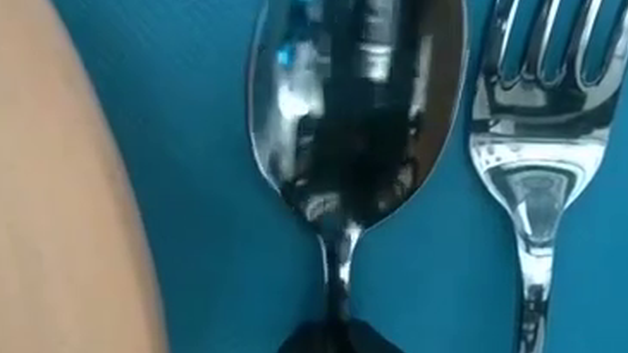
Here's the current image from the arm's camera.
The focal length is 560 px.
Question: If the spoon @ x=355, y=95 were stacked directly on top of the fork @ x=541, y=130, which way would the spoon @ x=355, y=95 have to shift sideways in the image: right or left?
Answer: right

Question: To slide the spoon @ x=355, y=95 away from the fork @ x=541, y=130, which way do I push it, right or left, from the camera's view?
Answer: left

